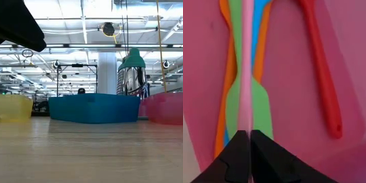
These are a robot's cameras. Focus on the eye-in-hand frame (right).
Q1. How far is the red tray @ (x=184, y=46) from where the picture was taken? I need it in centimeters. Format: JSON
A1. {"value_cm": 20.5}

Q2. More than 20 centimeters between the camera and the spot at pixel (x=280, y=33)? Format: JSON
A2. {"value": true}

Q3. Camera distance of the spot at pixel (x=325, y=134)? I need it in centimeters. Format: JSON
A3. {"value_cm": 24.0}

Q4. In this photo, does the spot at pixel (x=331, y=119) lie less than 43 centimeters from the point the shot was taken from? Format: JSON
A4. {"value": true}

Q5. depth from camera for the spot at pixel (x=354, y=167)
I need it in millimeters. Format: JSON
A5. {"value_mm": 244}

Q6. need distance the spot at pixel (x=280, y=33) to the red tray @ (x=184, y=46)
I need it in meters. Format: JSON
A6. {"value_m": 0.101}

